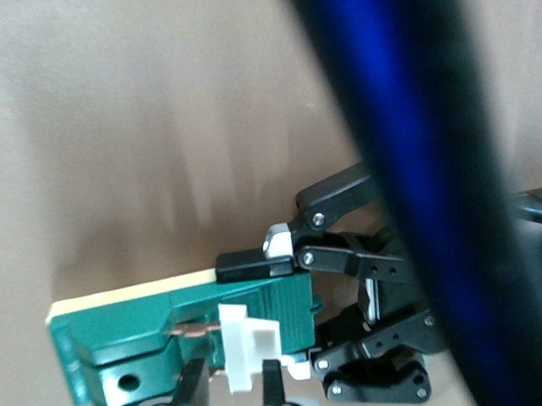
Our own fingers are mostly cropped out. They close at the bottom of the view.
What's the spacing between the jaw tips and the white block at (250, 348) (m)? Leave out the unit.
0.017
